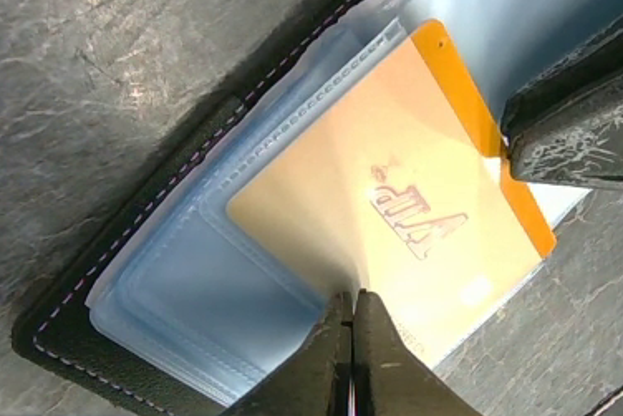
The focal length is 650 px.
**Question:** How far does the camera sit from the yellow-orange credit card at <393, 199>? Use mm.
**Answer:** It's roughly 141 mm from the lens.

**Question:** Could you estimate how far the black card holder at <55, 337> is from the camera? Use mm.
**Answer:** It's 115 mm away.

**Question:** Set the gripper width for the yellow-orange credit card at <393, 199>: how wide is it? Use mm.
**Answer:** About 54 mm, judging by the image.

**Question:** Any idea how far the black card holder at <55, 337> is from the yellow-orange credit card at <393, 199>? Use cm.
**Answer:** Estimated: 7.1 cm.

